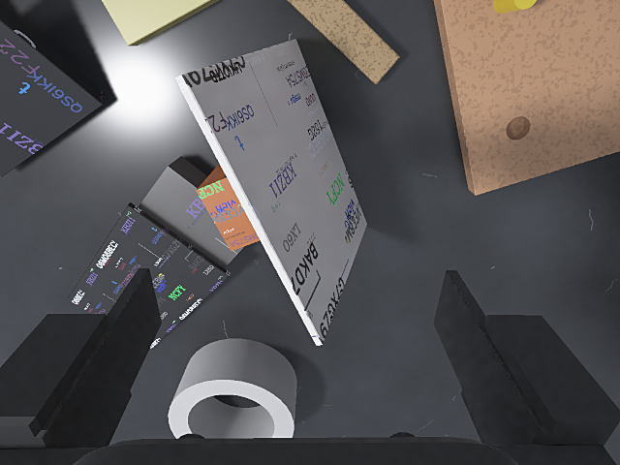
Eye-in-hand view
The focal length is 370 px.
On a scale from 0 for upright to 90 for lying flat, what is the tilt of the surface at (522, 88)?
90 deg
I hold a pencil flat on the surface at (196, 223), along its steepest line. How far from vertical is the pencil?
90 deg
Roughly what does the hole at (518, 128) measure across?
1.5 centimeters
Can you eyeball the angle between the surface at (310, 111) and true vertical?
18 deg
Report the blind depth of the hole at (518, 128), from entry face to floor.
0.8 centimeters
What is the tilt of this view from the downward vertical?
26 deg
